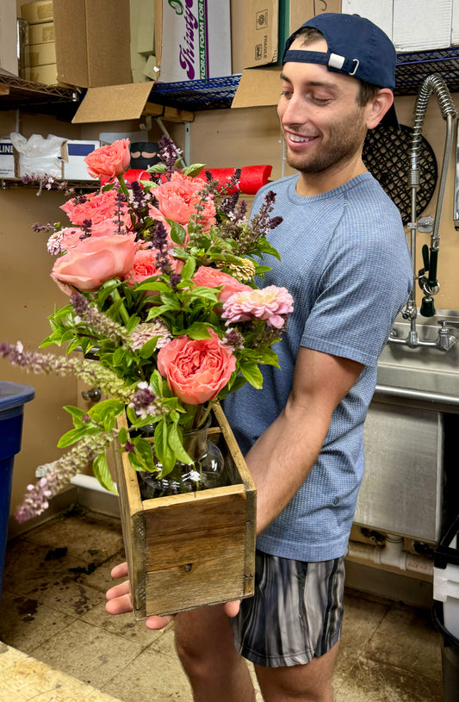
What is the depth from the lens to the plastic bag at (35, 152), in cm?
235.4
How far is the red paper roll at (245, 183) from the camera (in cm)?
220.1
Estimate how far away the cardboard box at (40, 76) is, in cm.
228.9
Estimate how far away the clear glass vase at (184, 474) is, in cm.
85.0
